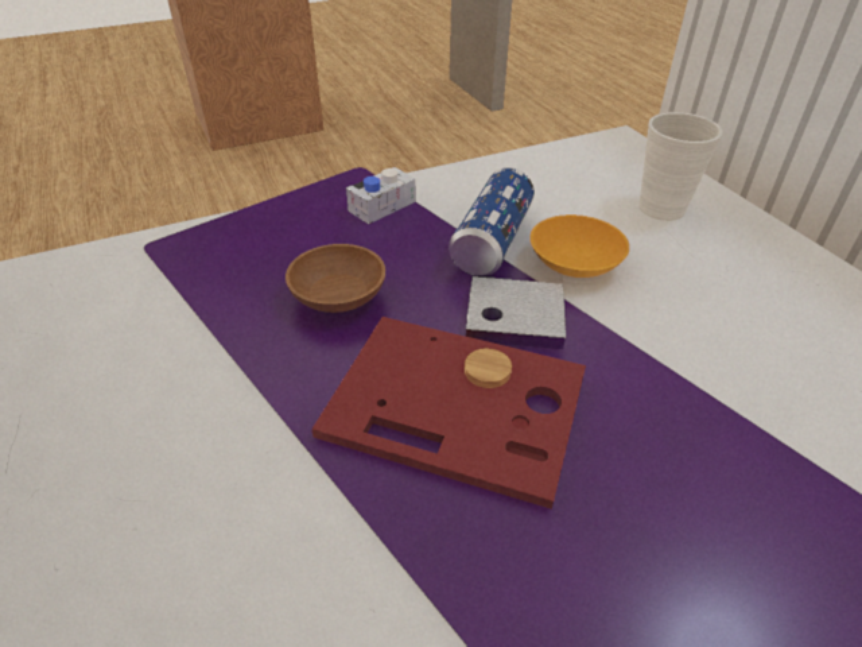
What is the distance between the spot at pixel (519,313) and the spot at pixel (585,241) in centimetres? 14.9 cm
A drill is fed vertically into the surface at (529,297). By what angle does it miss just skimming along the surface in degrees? 90°
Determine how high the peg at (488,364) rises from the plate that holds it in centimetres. 0.7 cm
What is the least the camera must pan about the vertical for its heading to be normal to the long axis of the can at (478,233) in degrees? 69°
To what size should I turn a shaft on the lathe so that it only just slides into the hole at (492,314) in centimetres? 1.9 cm
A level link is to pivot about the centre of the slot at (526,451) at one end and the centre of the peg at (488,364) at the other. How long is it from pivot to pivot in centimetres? 8.1 cm
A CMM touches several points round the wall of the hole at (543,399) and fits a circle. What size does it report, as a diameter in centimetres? 2.8 cm
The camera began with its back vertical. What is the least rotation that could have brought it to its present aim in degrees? 42°
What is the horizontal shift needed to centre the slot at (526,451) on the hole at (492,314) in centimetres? 14.3 cm
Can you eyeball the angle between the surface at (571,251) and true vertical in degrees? 89°
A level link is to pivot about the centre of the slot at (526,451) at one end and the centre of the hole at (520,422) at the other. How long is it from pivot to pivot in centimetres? 2.6 cm
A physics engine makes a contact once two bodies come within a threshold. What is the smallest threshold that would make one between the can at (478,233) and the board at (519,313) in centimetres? 1.2 cm
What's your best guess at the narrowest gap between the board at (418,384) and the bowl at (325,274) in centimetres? 2.0 cm
